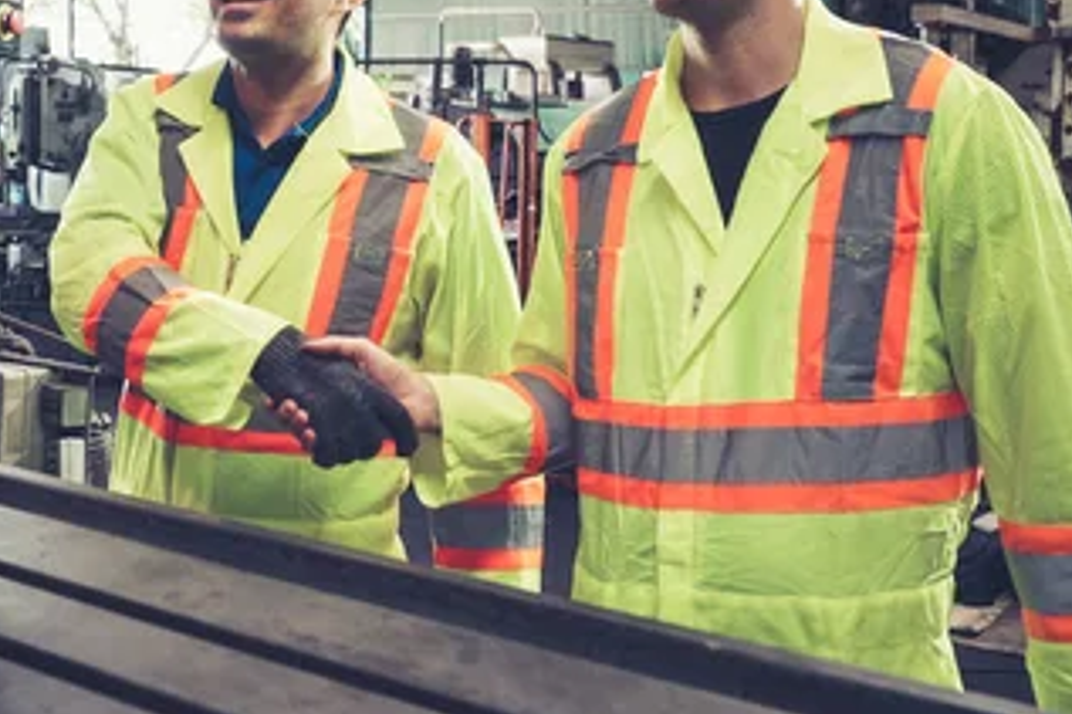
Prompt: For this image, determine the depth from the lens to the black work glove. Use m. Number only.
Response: 1.57

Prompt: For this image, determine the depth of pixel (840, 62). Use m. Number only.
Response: 1.70

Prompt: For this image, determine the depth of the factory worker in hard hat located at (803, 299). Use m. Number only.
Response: 1.63

